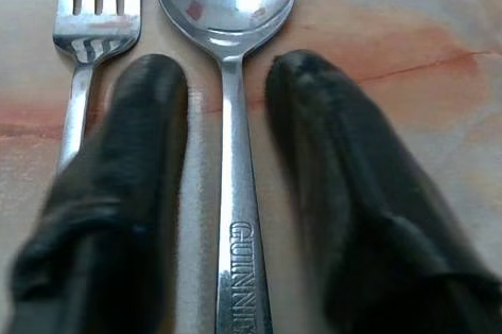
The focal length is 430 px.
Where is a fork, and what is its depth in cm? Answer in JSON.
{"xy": [90, 34], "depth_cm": 11.4}
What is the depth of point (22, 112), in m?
0.102
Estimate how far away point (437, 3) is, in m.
0.132
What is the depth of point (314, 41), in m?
0.116
